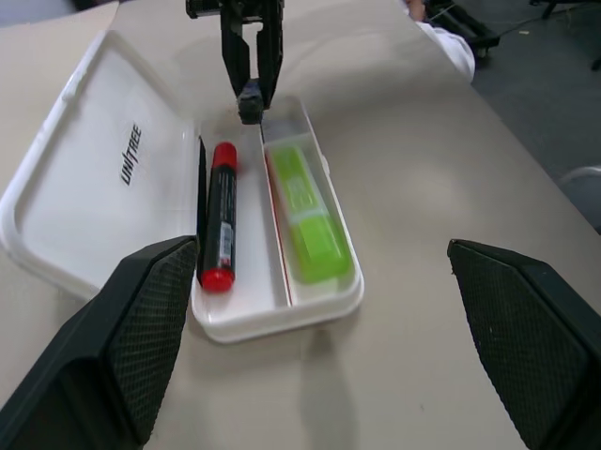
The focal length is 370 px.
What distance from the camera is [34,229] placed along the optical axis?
0.423 feet

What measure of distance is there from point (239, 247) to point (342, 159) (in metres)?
0.098

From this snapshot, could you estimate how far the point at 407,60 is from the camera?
0.338 m

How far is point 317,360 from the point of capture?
6.81 inches

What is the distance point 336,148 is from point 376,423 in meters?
0.182

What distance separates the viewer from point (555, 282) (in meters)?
0.070

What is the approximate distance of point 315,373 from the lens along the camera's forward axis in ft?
0.554

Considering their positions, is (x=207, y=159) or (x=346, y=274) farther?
(x=207, y=159)

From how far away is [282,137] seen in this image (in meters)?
0.287

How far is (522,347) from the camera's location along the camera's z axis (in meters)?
0.070

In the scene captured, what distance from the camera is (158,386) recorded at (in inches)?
2.86

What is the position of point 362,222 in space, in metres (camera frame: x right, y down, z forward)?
(0.038, -0.002, 0.223)

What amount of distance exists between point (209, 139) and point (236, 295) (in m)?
0.143

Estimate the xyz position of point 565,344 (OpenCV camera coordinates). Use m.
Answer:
(0.044, 0.020, 0.060)

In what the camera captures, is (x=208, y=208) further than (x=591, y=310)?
Yes

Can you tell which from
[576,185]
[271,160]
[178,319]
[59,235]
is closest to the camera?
[178,319]

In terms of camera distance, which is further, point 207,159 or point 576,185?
point 576,185

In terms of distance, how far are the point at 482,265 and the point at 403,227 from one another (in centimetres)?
13.1

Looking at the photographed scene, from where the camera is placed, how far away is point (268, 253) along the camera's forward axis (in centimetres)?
21.5

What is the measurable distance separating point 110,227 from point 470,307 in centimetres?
15.0

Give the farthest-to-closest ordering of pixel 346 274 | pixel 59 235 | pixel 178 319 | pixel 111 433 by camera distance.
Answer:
pixel 346 274 → pixel 59 235 → pixel 178 319 → pixel 111 433

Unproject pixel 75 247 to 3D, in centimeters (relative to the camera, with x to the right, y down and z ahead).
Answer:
(-8.7, 0.8, 14.2)

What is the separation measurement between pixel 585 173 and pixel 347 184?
0.879ft
